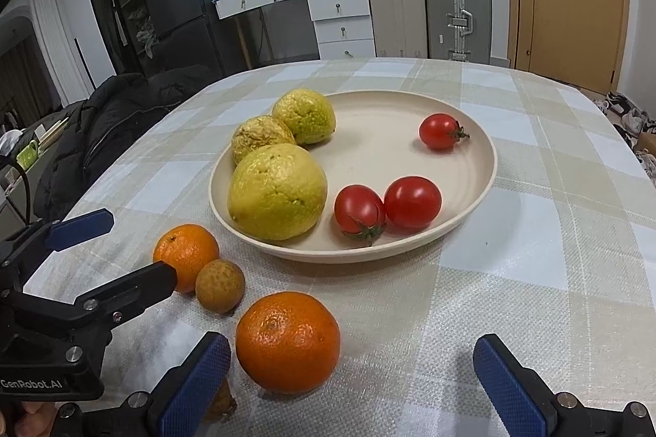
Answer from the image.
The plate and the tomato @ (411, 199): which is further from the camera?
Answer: The plate is the more distant one.
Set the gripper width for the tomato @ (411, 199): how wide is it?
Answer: Just about 0.03 m.
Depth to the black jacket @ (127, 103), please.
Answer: It's about 0.60 m away.
